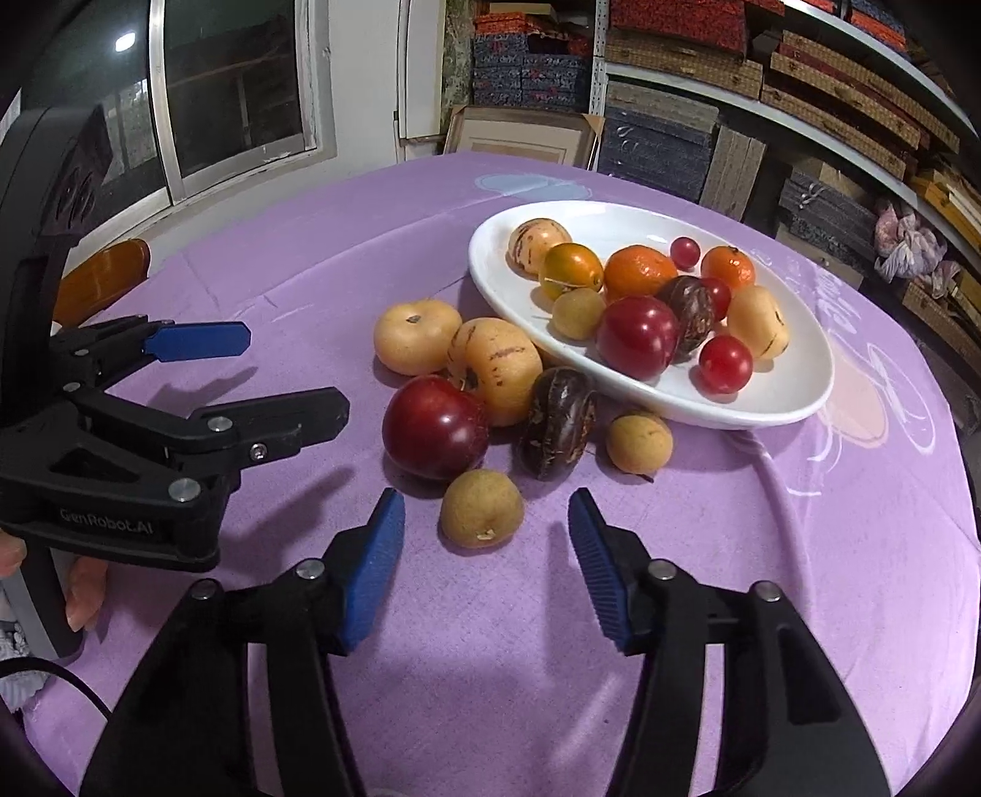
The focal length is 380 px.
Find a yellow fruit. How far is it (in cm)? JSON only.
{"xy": [482, 510], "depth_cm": 11.9}
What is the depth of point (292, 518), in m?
0.136
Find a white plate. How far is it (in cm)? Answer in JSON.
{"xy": [788, 394], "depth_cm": 16.4}
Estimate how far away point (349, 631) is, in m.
0.063
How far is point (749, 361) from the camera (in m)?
0.158
